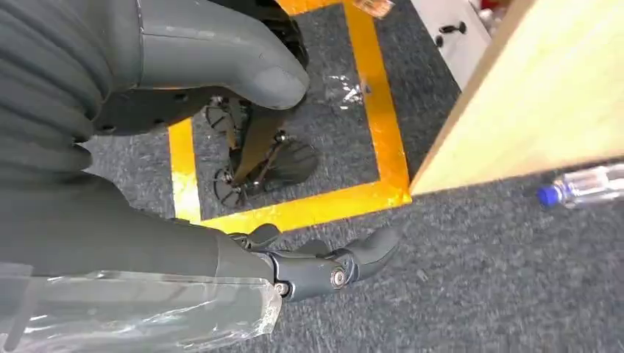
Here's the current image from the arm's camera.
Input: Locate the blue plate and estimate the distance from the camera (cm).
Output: No blue plate in view
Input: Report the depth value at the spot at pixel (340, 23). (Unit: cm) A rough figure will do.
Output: ~79 centimetres
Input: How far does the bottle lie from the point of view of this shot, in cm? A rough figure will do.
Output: ~58 centimetres
